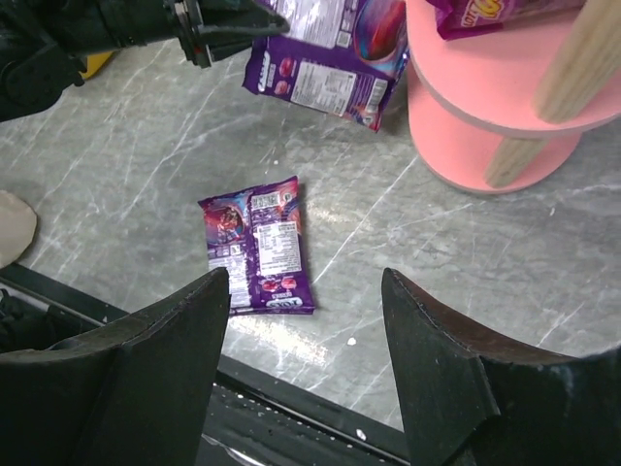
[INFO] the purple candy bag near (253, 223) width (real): 5 inches
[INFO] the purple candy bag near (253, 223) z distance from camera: 18 inches
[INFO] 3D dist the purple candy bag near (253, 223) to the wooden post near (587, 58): 14 inches
